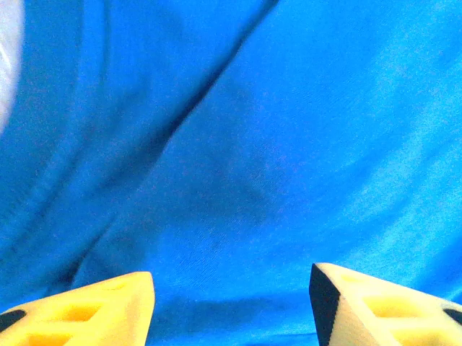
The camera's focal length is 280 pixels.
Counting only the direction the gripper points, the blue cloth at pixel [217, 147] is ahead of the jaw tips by 3.2 cm.
